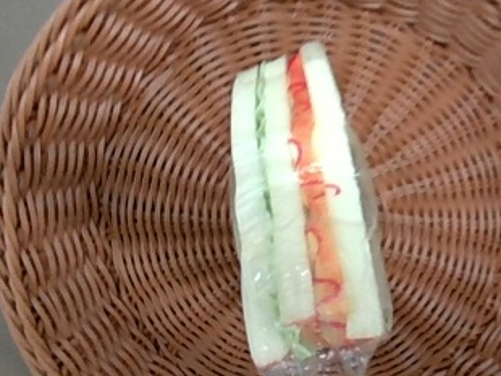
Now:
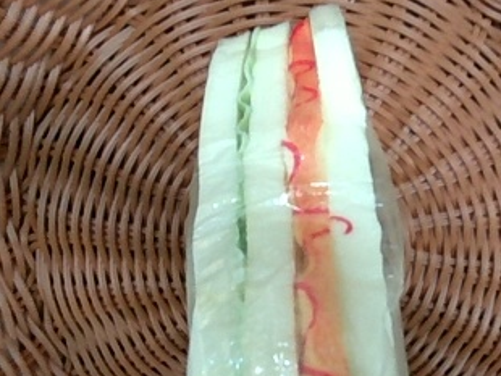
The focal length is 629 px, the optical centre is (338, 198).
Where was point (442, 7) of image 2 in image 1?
[395, 34]
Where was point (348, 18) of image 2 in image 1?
[328, 49]
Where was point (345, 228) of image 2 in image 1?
[335, 191]
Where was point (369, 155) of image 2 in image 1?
[350, 144]
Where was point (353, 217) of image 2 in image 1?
[340, 183]
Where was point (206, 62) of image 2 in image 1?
[228, 89]
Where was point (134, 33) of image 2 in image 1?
[173, 72]
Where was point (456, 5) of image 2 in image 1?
[406, 32]
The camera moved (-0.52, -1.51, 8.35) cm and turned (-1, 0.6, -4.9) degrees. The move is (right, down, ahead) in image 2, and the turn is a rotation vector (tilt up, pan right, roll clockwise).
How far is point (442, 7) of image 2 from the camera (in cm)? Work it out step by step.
In image 1: (395, 34)
Lens distortion: small
Without the rotation = (395, 34) rotated by (1, -0.6, 4.9) degrees = (403, 28)
Parallax in x = 403 - 442 = -39 px
Pixels from centre = 403 - 338 = 65 px
Depth = (focal length × move right - pixels from centre × move ahead) / parallax = (629 × (-0.52) - 65 × 8.35) / (-39) = (-327.08 - 542.75) / (-39) = -869.83 / (-39) = 22.3 cm
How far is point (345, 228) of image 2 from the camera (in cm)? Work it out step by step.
In image 1: (335, 191)
Lens distortion: small
Without the rotation = (335, 191) rotated by (1, -0.6, 4.9) degrees = (329, 180)
Parallax in y = 180 - 228 = -48 px
Pixels from centre = 180 - 198 = -18 px
Depth = (focal length × move down - pixels from centre × move ahead) / parallax = (629 × (-1.51) - (-18) × 8.35) / (-48) = (-949.79 - (-150.3)) / (-48) = -799.49 / (-48) = 16.7 cm
